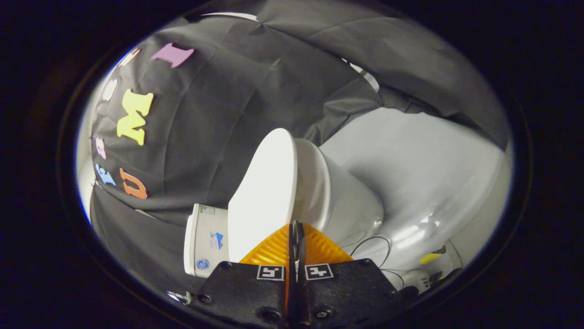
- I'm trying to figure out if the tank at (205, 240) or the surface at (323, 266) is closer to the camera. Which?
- the surface at (323, 266)
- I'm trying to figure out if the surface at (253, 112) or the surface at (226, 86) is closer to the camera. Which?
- the surface at (226, 86)
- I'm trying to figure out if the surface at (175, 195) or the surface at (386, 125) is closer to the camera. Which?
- the surface at (386, 125)
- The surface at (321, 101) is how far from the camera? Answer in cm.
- about 81.9 cm
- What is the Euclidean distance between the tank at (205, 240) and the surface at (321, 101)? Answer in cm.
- about 100.8 cm
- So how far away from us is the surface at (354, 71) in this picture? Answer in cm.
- about 63.6 cm
